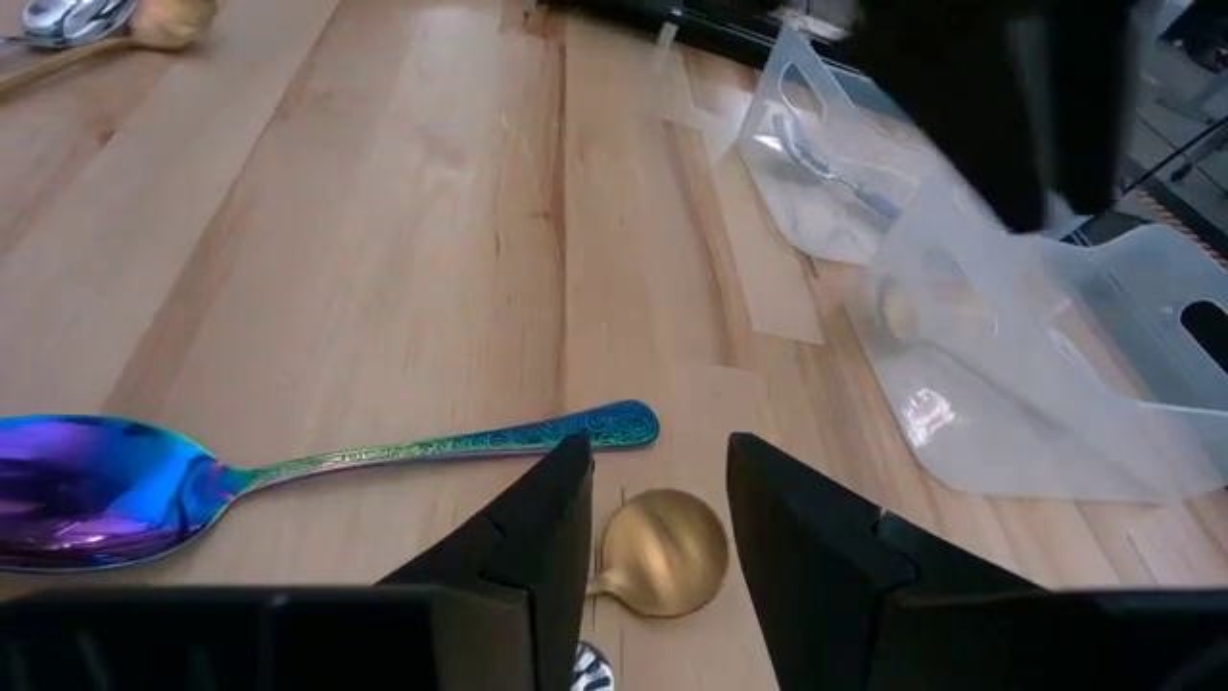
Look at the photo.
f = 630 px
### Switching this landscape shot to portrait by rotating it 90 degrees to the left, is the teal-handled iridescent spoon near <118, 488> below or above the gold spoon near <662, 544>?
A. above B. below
B. below

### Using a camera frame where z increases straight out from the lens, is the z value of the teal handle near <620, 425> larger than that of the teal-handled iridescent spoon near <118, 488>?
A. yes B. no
A. yes

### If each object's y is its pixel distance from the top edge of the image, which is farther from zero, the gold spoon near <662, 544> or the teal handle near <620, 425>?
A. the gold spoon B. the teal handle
A. the gold spoon

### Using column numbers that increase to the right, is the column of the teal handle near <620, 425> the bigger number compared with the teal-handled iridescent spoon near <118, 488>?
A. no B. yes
B. yes

